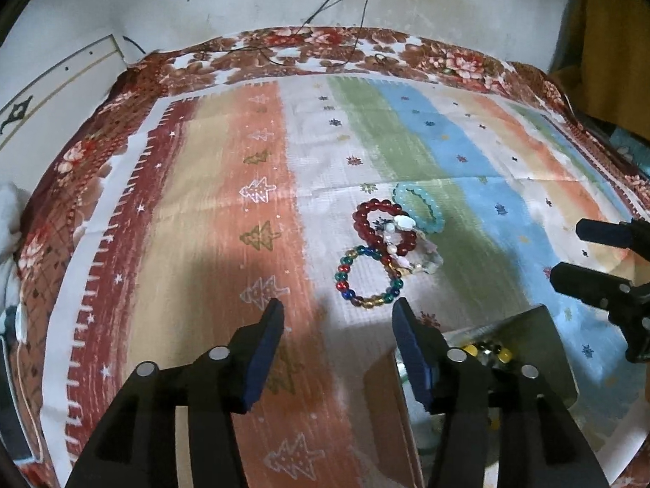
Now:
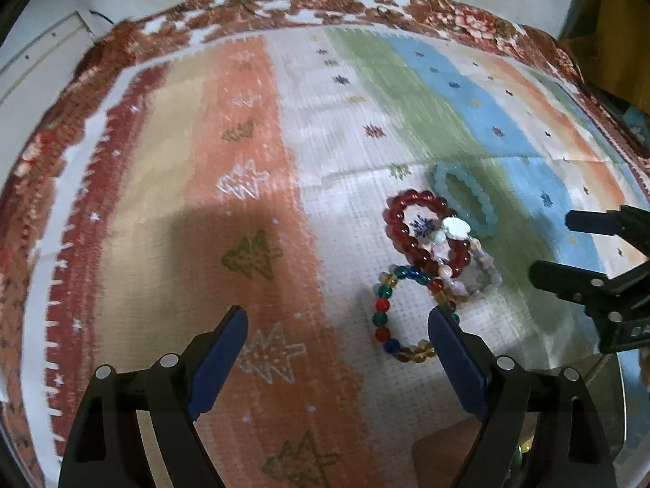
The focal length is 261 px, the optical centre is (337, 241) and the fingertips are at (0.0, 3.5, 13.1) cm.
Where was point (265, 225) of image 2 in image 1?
[271, 218]
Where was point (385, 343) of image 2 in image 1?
[344, 292]
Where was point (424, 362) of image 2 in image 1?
[373, 309]
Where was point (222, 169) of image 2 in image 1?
[244, 182]
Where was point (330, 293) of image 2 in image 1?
[310, 260]
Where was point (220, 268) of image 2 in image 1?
[238, 243]
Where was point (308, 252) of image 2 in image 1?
[298, 236]
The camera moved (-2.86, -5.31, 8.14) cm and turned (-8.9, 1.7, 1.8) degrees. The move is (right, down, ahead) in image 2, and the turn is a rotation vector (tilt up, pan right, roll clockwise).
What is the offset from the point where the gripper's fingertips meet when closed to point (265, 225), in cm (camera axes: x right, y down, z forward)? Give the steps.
Match in image 1: (271, 218)
Lens distortion: small
With the camera's turn undone = (271, 218) rotated by (8.9, -1.7, -1.8) degrees = (259, 178)
Parallax in y = 178 - 225 = -47 px
Pixels from centre = 178 - 241 = -63 px
Depth = (focal length * move down - pixels from centre * move ahead) / parallax = (261 * (-5.31) - (-63) * 8.14) / (-47) = (-1385.91 - (-512.82)) / (-47) = -873.09 / (-47) = 18.6 cm
Right of the camera: about -5.3 cm
Down from the camera: about -1.2 cm
Offset = (right, down, depth) - fingertips = (-5.3, -1.2, 18.6) - (0.0, 3.5, 13.1) = (-5.3, -4.7, 5.5) cm
Between the fingers? no
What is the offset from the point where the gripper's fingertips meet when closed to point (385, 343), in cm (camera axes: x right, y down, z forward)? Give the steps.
Match in image 1: (344, 292)
Lens distortion: too large to triangulate
Estimated depth: about 15.0 cm
Right of the camera: about 3.0 cm
Down from the camera: about 6.3 cm
Offset = (right, down, depth) - fingertips = (3.0, 6.3, 15.0) - (0.0, 3.5, 13.1) = (3.0, 2.8, 1.9) cm
Between the fingers? no
